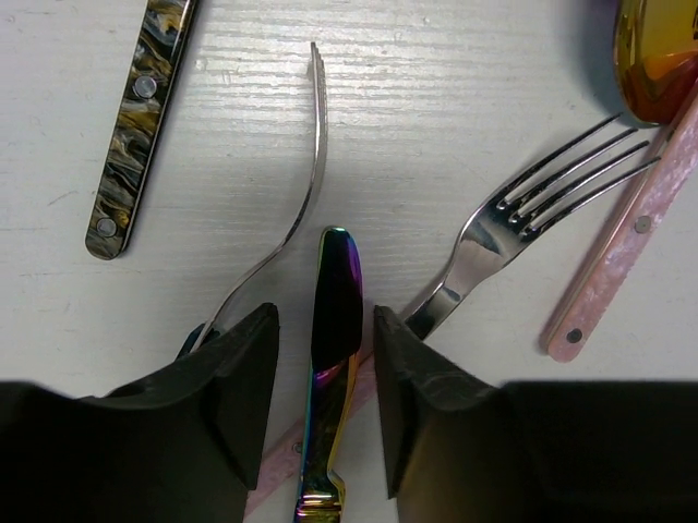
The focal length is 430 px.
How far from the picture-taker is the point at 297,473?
0.579 feet

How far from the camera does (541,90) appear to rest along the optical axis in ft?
0.47

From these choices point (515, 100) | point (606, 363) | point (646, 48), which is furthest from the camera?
point (606, 363)

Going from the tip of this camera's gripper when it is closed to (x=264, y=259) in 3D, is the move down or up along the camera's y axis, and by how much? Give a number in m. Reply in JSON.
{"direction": "up", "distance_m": 0.019}

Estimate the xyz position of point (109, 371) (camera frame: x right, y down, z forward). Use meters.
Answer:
(-0.087, 0.040, 0.160)

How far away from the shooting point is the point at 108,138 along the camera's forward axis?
0.455 feet

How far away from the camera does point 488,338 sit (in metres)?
0.17

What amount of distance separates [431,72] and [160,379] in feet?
0.40

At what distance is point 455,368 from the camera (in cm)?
8.9

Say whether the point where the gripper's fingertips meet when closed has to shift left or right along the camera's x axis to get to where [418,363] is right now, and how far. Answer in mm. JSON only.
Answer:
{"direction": "right", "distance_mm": 22}

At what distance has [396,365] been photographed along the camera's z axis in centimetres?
9.0

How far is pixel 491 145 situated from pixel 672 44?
5.5 cm

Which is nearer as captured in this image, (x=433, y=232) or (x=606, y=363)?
(x=433, y=232)

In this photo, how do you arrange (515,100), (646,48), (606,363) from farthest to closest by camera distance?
1. (606,363)
2. (515,100)
3. (646,48)

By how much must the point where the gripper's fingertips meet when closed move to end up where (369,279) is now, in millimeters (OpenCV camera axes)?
(16, -12, 8)

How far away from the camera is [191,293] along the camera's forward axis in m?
0.15

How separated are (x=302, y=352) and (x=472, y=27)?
127 millimetres

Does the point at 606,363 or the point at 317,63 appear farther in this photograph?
the point at 606,363

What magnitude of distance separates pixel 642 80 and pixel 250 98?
12.2 cm

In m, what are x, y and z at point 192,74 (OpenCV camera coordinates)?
(-0.047, -0.061, 0.135)

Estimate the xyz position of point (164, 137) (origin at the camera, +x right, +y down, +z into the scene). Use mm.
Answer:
(-58, -42, 140)

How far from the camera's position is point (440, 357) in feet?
0.32

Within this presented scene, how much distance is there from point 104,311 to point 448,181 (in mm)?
132

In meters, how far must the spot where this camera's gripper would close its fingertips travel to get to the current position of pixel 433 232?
0.05

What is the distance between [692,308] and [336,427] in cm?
15.0

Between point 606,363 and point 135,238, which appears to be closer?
point 135,238

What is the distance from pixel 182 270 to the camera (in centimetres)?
15.2
